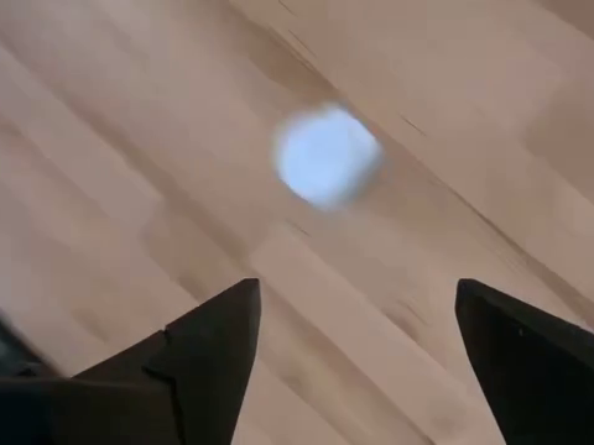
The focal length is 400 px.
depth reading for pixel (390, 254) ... 26.6 centimetres
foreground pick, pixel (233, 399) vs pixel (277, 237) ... Pixel (233, 399)
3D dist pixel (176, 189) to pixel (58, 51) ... 14.6 centimetres
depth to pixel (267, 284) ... 29.5 centimetres
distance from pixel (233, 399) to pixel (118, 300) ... 28.5 centimetres
